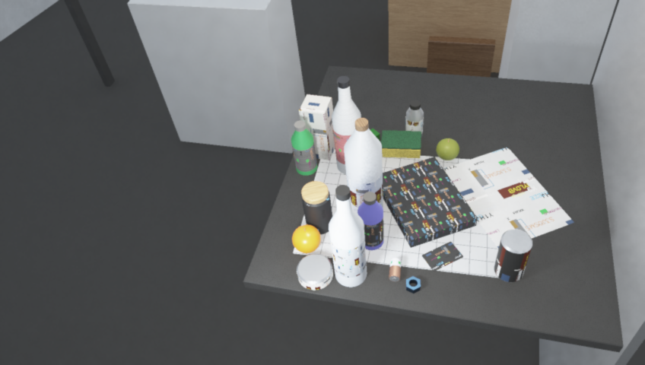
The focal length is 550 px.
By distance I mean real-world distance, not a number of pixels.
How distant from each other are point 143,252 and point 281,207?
51.05 inches

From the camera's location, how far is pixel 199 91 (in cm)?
271.3

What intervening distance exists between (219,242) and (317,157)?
110.5 cm

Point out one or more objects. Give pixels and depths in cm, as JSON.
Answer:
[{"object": "can", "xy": [315, 271], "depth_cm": 129.2}, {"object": "sponge", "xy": [401, 144], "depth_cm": 154.7}, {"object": "battery", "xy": [395, 270], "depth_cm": 128.4}, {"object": "bottle", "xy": [343, 120], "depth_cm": 140.1}]

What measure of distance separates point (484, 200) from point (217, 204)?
1.57 metres

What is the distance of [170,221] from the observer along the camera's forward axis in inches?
104.13

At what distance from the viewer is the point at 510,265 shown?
3.980ft

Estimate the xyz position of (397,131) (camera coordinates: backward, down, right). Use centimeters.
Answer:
(-158.2, -14.6, 21.6)

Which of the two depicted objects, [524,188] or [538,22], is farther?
[538,22]

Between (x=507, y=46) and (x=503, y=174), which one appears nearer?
(x=503, y=174)

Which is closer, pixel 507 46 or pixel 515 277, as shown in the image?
pixel 515 277

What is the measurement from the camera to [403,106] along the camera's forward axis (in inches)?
67.61

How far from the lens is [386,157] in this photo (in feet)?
5.16

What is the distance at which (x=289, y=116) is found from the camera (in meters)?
2.76

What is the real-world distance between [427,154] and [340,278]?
19.23 inches

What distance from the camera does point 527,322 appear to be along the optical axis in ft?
3.92

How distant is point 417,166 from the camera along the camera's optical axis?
1491 mm

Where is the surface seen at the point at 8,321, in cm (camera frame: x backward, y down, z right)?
(-235.0, 59.5, -134.4)
